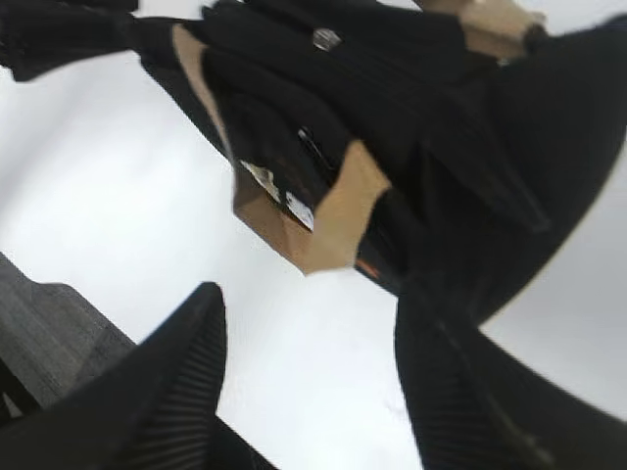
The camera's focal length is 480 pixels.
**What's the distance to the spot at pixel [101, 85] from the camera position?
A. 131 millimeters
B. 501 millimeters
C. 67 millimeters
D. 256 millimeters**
B

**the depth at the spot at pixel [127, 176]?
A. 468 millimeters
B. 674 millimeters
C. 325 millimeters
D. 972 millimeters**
A

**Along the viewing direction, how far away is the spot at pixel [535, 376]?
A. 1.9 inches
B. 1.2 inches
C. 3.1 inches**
C

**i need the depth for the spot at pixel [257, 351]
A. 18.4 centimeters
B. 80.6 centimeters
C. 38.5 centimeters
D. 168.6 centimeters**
C

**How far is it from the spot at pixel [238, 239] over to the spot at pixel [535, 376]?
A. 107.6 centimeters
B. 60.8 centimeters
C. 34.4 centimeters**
C

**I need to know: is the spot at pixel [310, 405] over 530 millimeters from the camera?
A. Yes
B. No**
B

